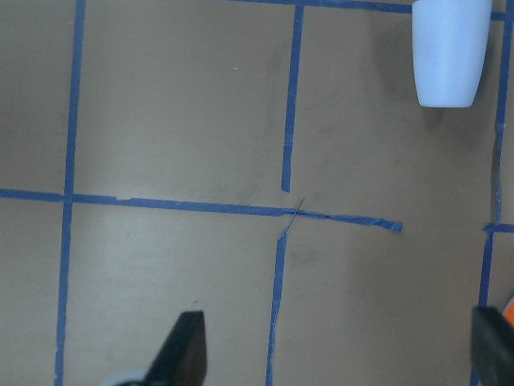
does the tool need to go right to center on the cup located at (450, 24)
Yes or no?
Yes
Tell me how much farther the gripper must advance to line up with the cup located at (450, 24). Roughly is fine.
Approx. 284 mm
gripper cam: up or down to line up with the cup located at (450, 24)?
Up
